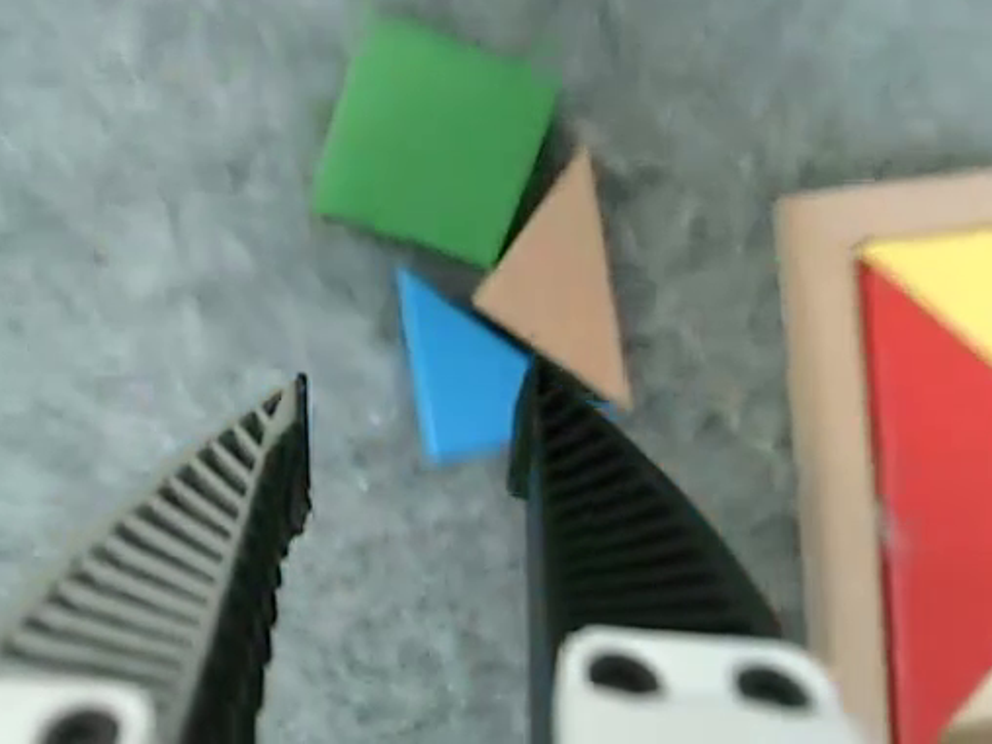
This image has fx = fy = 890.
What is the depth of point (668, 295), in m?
0.163
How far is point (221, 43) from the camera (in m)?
0.156
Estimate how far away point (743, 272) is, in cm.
16.3
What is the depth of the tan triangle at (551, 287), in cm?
15.2
